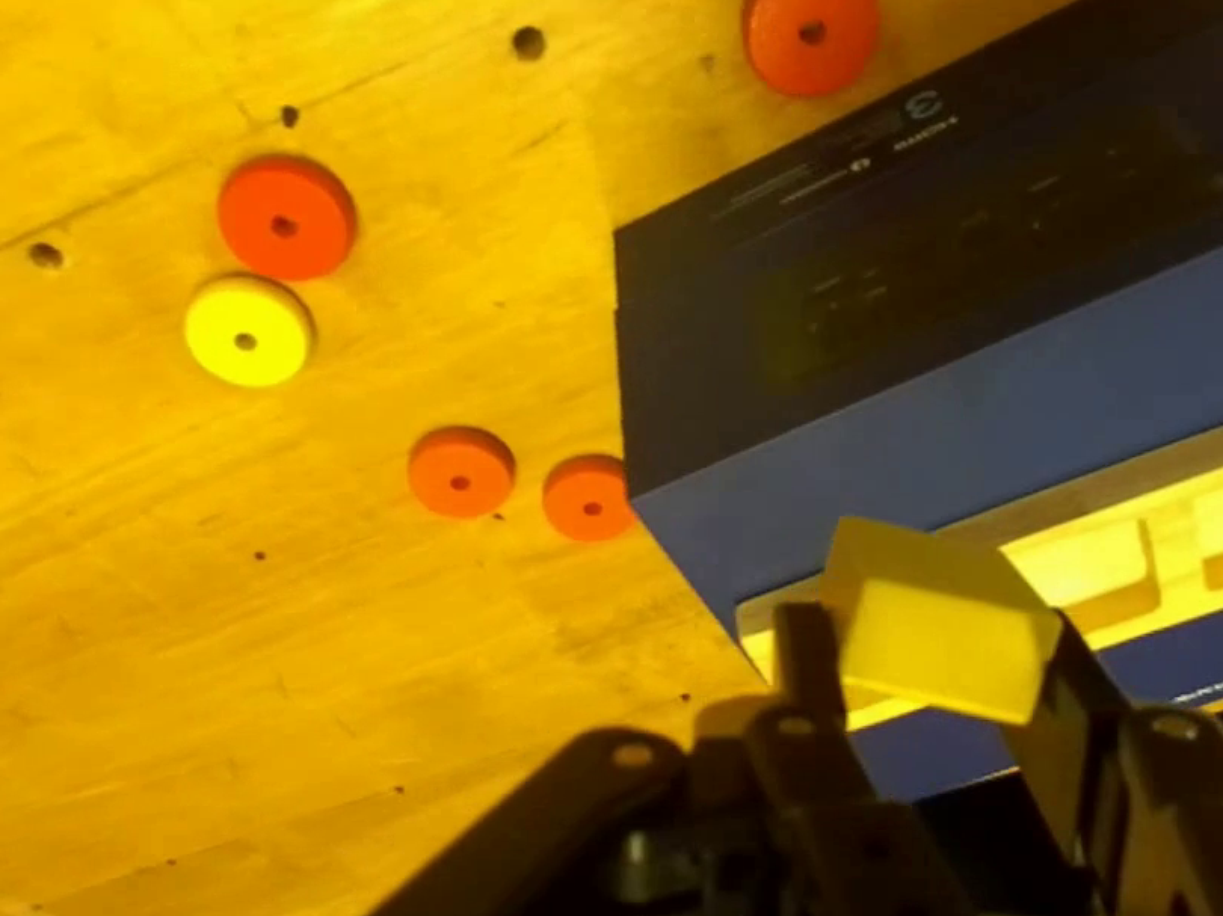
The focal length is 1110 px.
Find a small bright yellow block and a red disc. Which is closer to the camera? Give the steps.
Small bright yellow block: pixel (950, 631), depth ≈ 15.2 cm
Red disc: pixel (286, 213), depth ≈ 32.2 cm
Compare the depths: 15.2 < 32.2
Answer: small bright yellow block
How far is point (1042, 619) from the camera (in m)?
0.154
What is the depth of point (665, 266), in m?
0.320
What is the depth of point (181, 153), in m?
0.313
